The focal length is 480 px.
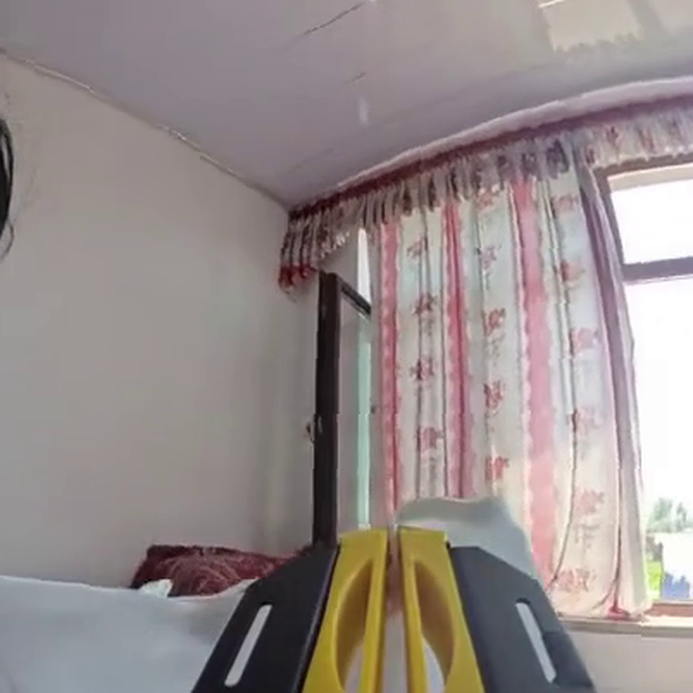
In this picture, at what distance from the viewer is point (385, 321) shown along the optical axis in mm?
2619

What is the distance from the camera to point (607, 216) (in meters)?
2.14

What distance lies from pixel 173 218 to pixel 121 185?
1.072 ft

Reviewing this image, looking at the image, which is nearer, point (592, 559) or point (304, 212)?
point (592, 559)

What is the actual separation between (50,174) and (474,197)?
78.91 inches

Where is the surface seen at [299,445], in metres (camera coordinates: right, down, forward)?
(-0.279, 0.564, 2.803)

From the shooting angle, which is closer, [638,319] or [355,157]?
[638,319]

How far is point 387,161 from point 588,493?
2145 millimetres

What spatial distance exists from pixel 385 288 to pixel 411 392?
2.010 ft

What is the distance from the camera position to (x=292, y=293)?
3.13 metres

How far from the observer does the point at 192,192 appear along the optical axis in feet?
8.87

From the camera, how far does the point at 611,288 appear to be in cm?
201.1

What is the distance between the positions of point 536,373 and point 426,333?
59.7cm

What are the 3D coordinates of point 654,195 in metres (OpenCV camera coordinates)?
(1.473, -0.875, 2.203)

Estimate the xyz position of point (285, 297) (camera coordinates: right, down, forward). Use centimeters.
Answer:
(-37.1, -31.2, 307.9)

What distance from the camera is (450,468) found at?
2.14 metres

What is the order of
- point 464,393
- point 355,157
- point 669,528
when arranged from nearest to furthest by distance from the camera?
point 669,528
point 464,393
point 355,157

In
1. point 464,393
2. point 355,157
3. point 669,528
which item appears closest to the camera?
point 669,528

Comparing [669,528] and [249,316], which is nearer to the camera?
[669,528]

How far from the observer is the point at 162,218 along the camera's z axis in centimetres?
249.7

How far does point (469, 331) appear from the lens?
2.31 metres

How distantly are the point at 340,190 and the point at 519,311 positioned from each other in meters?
1.47

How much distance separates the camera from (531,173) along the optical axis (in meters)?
2.37
